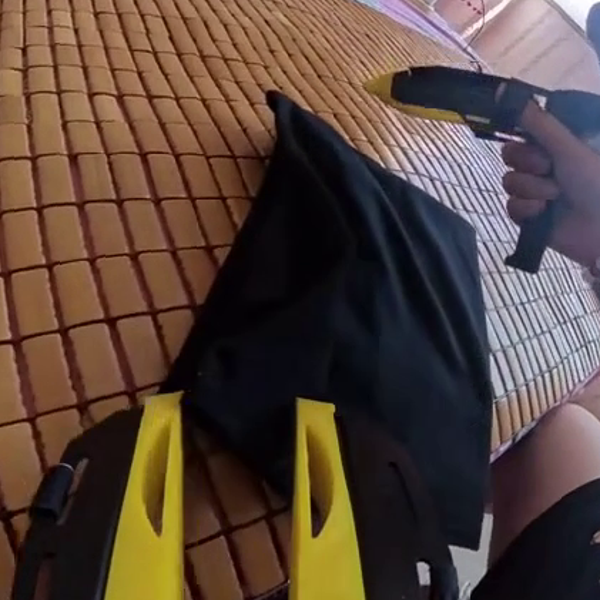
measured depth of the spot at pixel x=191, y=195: 28.7 centimetres
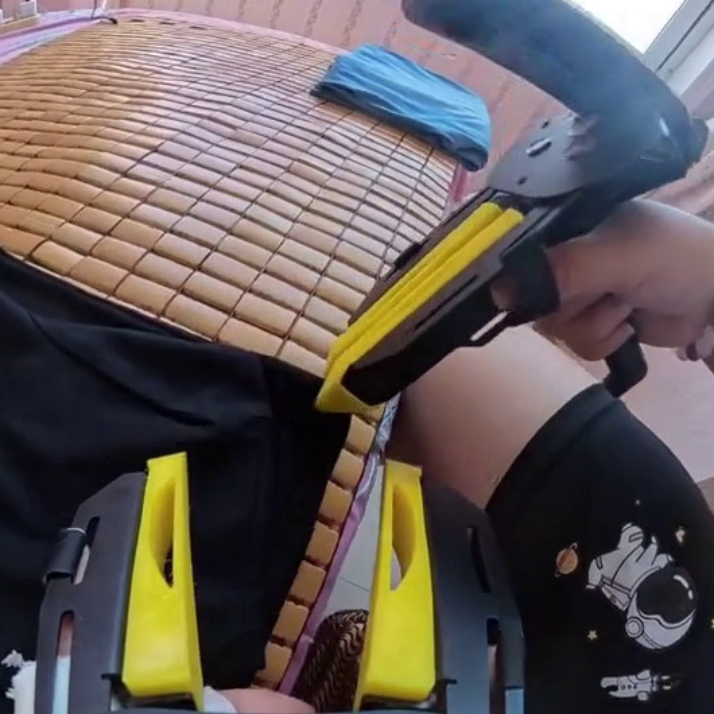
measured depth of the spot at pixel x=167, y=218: 28.4 centimetres
